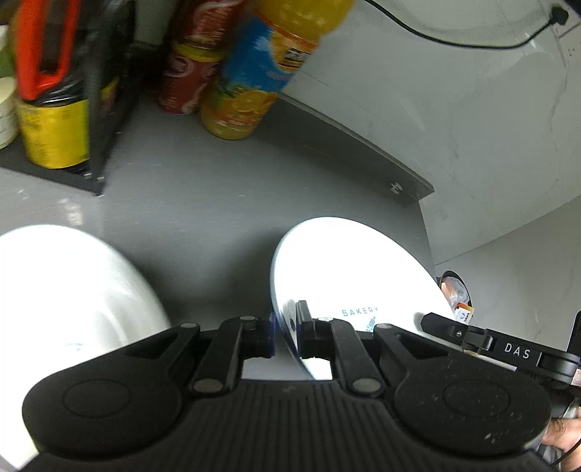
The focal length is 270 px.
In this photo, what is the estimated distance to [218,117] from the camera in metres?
0.28

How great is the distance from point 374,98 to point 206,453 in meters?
0.42

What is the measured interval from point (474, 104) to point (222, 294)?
1.528 feet

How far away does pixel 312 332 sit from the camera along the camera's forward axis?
10.6 cm

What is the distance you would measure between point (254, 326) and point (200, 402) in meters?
0.05

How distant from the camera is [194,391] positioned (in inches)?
2.26

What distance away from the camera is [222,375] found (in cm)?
6.4

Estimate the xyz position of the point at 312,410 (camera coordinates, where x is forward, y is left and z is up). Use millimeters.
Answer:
(51, -5, -37)

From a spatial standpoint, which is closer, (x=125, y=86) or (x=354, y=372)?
(x=354, y=372)

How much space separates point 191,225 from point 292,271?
0.425 feet

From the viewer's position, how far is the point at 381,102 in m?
0.35

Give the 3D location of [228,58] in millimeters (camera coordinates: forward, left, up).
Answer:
(230, 63, 193)

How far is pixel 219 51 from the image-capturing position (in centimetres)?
22.9

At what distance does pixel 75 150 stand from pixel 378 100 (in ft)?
1.26

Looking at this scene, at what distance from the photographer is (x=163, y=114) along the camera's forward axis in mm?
278

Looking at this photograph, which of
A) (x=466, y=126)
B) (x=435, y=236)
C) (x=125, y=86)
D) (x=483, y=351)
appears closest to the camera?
(x=483, y=351)

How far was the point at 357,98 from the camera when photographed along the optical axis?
0.35 metres

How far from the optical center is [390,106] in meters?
0.35

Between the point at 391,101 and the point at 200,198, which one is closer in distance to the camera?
the point at 200,198

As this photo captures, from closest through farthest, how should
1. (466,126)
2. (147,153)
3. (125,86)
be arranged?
(125,86) < (147,153) < (466,126)

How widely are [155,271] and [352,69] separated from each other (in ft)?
1.11

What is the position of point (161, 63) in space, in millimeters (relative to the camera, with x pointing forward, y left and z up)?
(238, 149, 211)

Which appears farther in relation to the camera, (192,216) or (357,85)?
(357,85)
